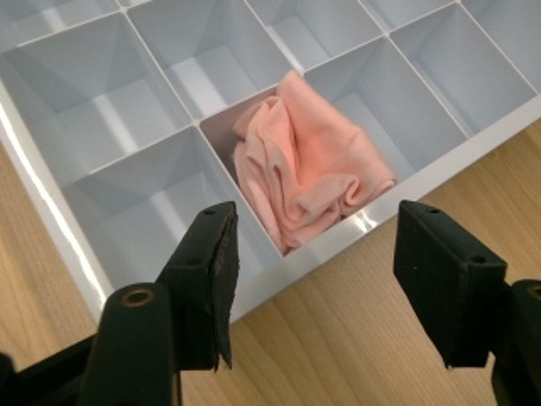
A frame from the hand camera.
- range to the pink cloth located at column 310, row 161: 0.186 meters
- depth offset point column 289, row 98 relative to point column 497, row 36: -0.067 meters
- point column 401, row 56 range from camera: 0.205 meters
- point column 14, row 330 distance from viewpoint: 0.186 meters
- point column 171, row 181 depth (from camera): 0.211 meters
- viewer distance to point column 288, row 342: 0.199 meters
